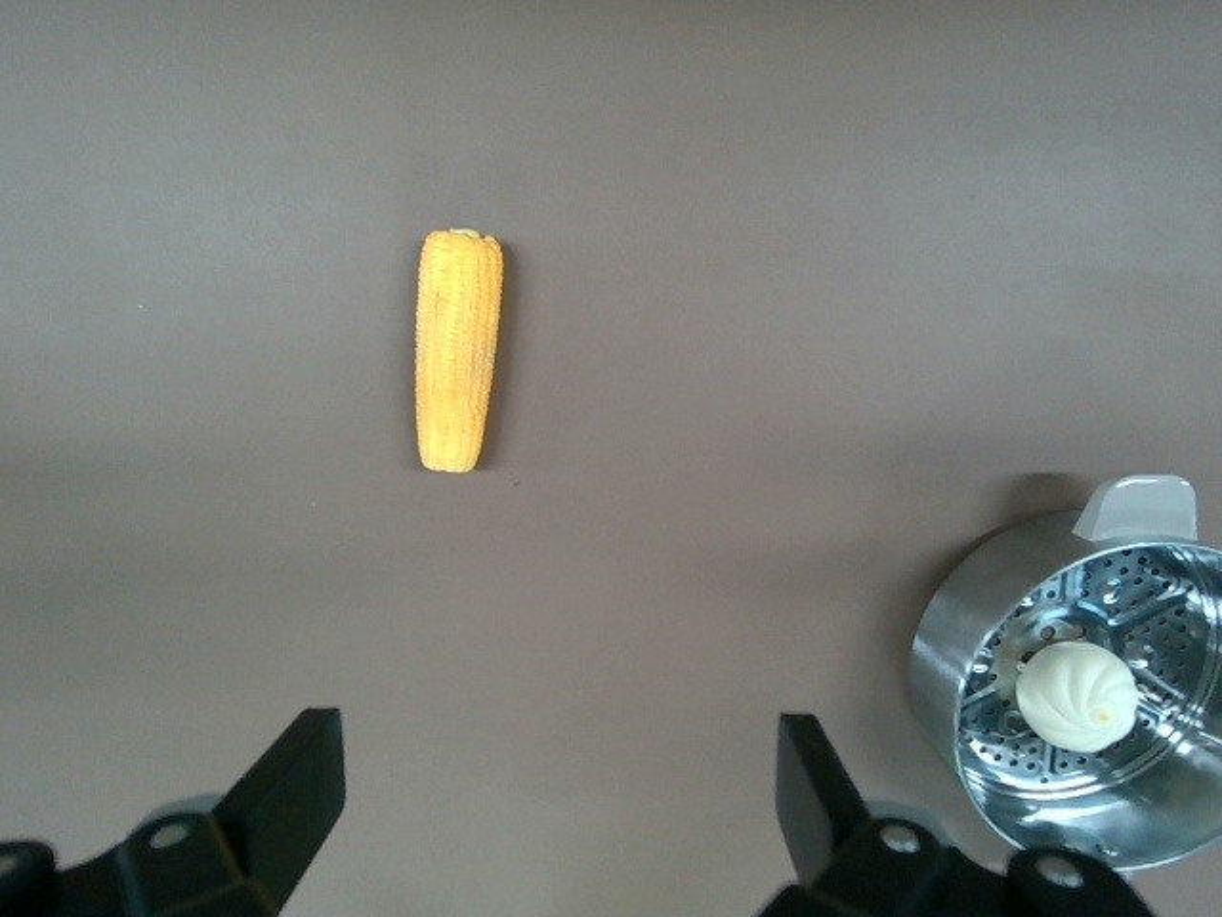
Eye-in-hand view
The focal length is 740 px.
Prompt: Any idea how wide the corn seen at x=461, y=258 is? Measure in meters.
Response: 0.048 m wide.

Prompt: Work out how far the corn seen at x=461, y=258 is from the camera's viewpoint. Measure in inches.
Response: Its depth is about 17.8 in.

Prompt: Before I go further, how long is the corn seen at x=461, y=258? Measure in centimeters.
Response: around 15.4 cm

